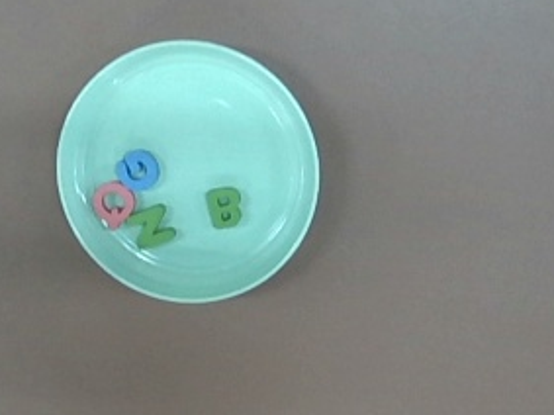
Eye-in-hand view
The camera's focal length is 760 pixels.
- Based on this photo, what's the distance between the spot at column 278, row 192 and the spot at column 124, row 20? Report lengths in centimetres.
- 17.4 cm
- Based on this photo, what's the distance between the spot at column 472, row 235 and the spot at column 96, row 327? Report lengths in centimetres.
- 31.2 cm
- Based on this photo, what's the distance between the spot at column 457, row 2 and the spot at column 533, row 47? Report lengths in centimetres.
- 6.4 cm
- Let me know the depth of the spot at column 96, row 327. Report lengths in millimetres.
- 625 mm
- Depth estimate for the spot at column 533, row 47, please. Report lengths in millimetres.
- 553 mm
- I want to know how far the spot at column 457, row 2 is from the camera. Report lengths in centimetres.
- 55.0 cm
